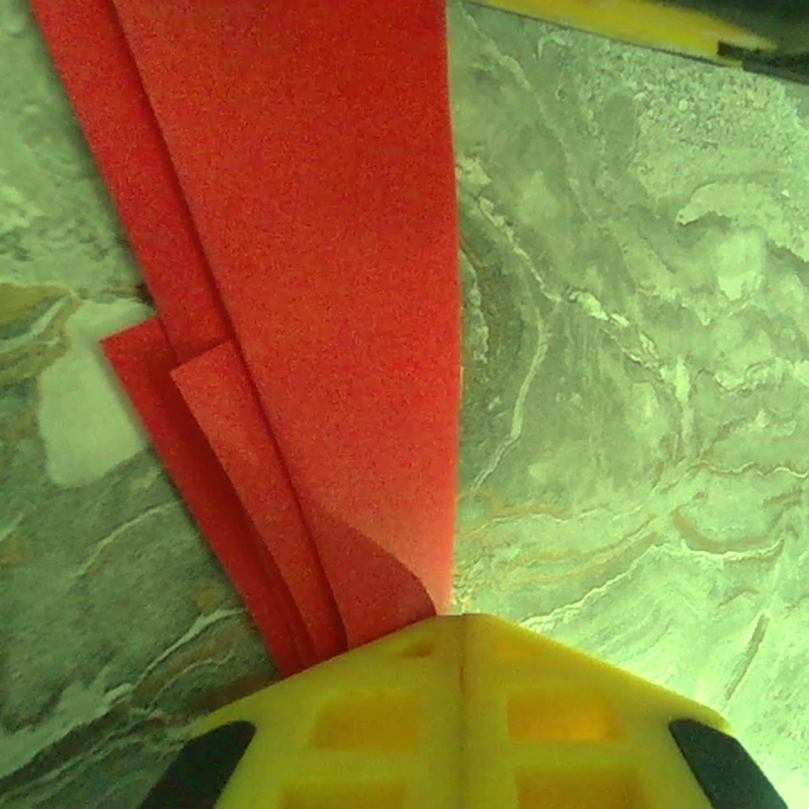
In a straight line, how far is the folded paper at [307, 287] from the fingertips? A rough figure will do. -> 54 millimetres
